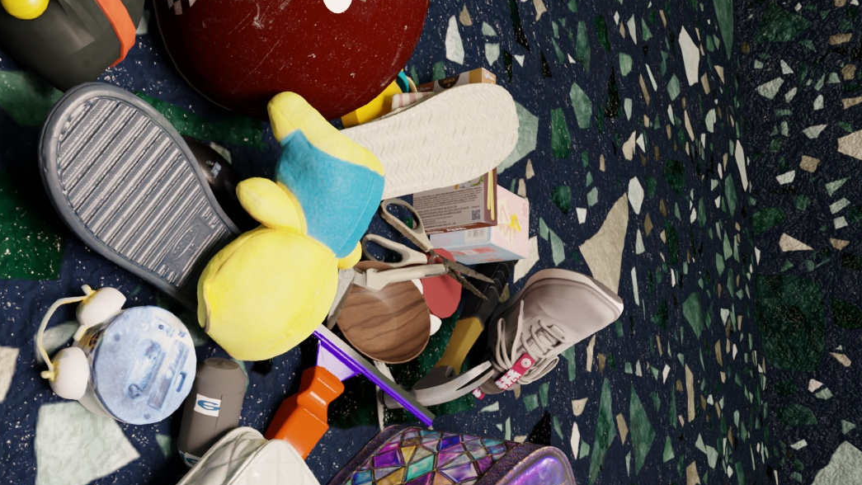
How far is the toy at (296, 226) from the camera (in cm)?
62.0
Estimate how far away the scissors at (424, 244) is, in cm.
86.9
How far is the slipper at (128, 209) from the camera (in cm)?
59.2
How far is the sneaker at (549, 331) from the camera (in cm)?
92.5
